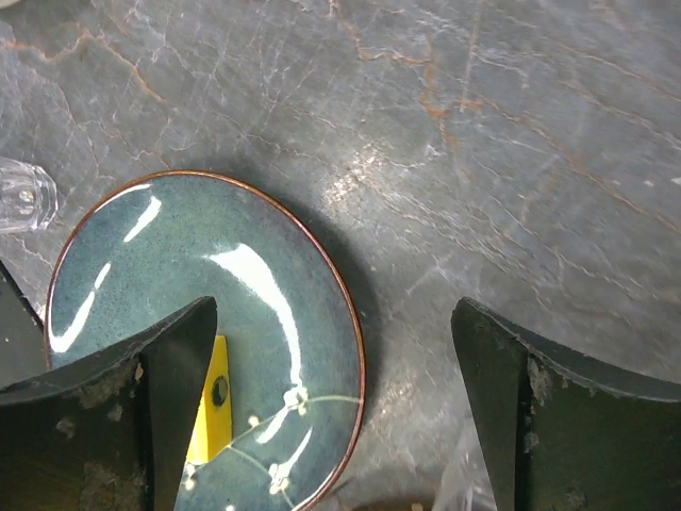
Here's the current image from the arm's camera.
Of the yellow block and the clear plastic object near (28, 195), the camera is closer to the yellow block.
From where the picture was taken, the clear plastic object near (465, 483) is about 22.1 cm away.
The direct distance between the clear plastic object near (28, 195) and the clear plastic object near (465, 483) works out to 32.7 cm.
